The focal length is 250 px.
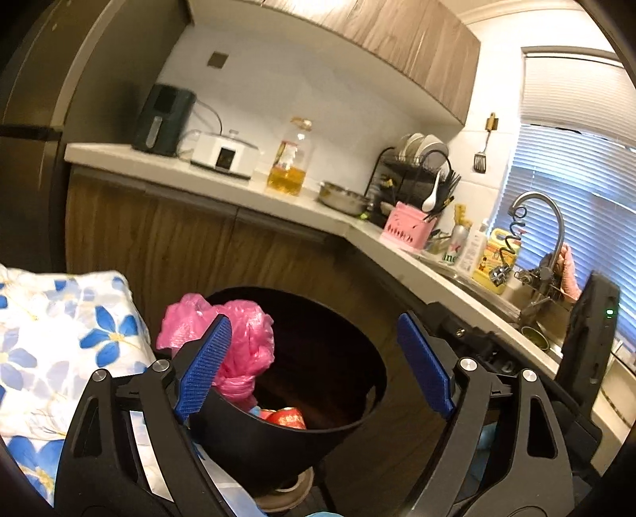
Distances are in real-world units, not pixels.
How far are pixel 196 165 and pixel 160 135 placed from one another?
0.678ft

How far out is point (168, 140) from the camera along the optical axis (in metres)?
0.766

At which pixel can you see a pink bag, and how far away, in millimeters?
(243, 342), 187 millimeters

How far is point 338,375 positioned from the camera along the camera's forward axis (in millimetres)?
316

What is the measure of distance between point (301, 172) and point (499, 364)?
1.023 meters

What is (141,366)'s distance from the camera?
0.647 ft

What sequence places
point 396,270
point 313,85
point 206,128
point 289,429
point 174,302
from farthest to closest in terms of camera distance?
point 313,85
point 206,128
point 174,302
point 396,270
point 289,429

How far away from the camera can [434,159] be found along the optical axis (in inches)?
39.39

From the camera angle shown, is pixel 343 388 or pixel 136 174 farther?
pixel 136 174

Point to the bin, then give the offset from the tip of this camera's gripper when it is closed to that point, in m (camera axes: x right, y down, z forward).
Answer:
(293, 433), offset (-0.015, 0.093, 0.007)

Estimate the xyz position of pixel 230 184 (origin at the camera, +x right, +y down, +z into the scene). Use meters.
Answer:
(-0.232, -0.188, 0.617)

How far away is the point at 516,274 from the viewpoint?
0.658 m

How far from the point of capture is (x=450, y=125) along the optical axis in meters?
1.098

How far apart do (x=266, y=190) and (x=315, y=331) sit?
57.3cm

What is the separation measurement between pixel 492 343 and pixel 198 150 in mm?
974

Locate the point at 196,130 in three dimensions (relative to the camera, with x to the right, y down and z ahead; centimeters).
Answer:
(-56.9, -58.7, 95.0)

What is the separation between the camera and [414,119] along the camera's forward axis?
1284 millimetres

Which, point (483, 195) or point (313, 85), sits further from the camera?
point (313, 85)

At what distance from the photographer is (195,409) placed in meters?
0.067
